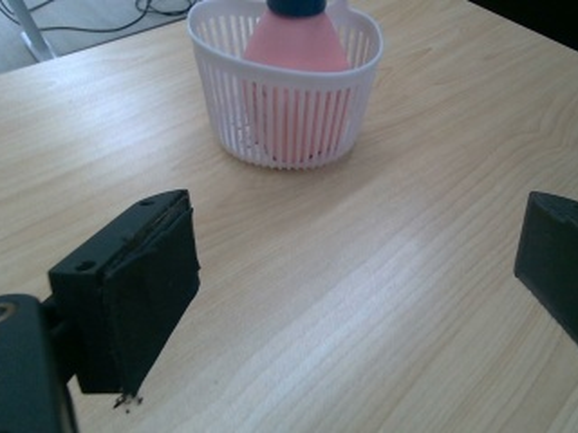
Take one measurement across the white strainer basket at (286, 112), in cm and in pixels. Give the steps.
Physical size ≈ 11.8 cm
Opposite edges: (203, 84), (371, 84)
Apparent size = 371 - 203 = 168 px
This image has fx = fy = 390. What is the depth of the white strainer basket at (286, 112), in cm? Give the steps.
Depth = focal length × physical size / apparent size = 390 × 11.8 / 168 = 27.4 cm
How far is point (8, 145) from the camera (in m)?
0.314
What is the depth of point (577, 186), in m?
0.335
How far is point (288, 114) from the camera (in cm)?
26.5
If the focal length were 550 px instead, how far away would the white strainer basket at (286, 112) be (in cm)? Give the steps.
Depth = focal length × physical size / apparent size = 550 × 11.8 / 168 = 38.6 cm
